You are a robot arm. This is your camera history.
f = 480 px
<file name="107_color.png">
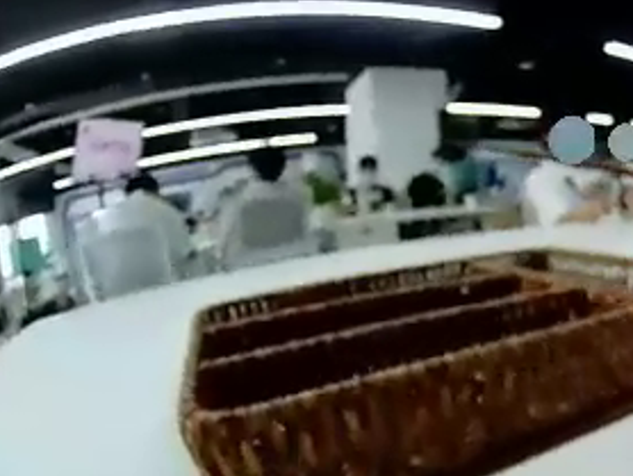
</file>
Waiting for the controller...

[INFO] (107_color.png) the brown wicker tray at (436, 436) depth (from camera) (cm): 17.9
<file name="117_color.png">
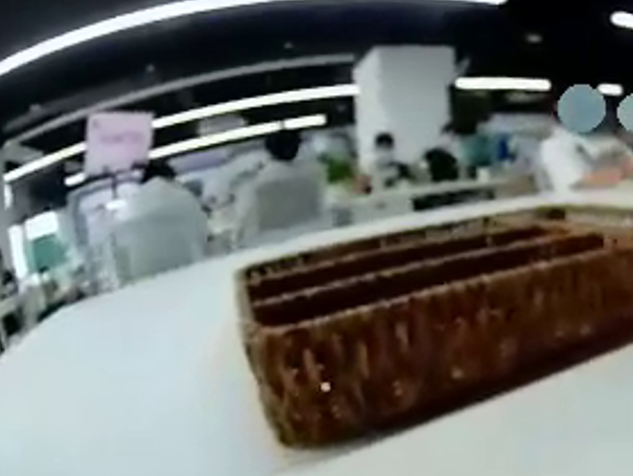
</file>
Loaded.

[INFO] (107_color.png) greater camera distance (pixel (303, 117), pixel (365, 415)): pixel (303, 117)
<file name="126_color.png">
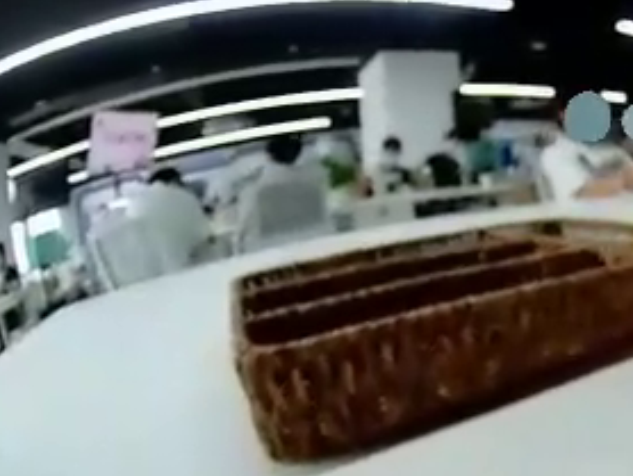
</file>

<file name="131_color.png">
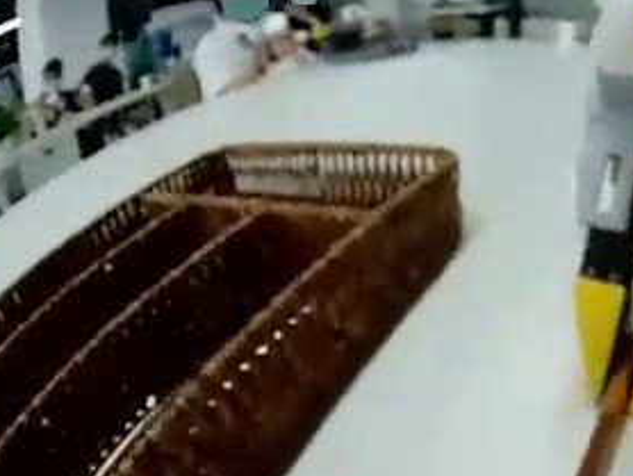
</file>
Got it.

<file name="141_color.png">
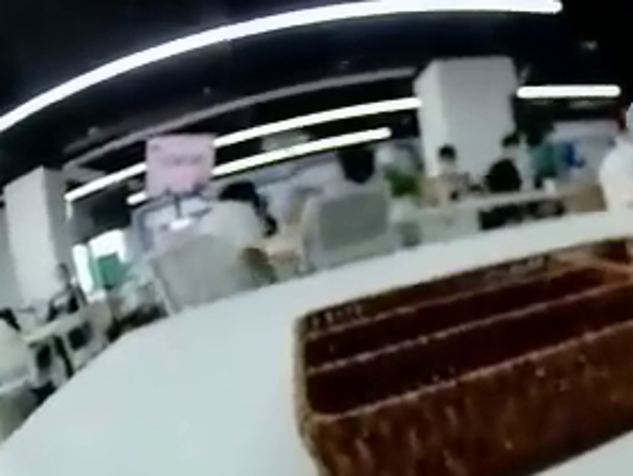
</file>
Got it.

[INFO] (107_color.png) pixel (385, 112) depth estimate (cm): 431.6
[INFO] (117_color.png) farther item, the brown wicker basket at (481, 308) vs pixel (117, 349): pixel (117, 349)
